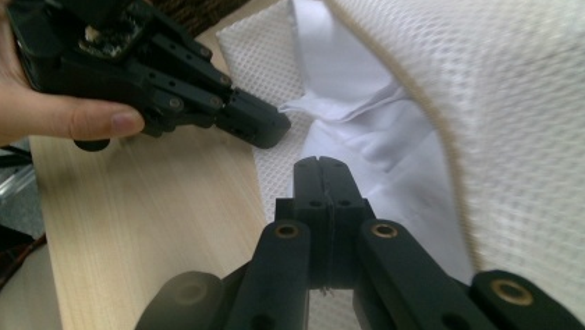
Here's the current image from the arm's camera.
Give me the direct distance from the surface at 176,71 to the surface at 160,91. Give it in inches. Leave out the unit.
1.1
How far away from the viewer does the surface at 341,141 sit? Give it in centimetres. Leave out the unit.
15.4
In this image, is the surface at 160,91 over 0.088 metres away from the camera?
yes
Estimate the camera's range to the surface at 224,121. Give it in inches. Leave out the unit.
7.0
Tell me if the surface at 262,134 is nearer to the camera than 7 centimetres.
no
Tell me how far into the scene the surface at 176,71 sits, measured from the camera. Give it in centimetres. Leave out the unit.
17.4
